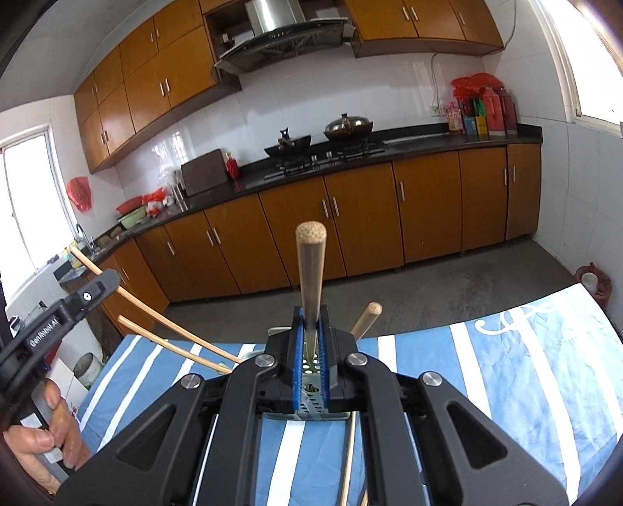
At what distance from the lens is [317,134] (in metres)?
1.635

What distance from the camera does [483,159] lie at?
1069 millimetres

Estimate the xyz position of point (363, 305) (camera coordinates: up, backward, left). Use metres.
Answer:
(-0.307, -1.355, -0.303)

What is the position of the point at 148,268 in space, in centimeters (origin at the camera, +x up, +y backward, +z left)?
(-12.8, -166.0, 134.7)

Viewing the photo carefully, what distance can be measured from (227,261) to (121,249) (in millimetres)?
888

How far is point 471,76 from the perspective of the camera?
1.192m

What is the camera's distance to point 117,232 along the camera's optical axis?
69.08 inches

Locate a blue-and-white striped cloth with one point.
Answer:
(525,370)

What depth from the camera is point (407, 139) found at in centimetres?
146.6

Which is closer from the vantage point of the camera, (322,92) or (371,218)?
(371,218)

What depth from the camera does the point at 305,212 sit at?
1.350m

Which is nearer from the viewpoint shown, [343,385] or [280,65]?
[343,385]

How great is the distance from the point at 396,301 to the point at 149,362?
1240 millimetres

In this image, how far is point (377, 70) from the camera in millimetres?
1343

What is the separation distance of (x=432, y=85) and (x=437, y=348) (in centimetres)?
189.1

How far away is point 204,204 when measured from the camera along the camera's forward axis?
4.516 feet

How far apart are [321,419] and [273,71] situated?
6.483 ft
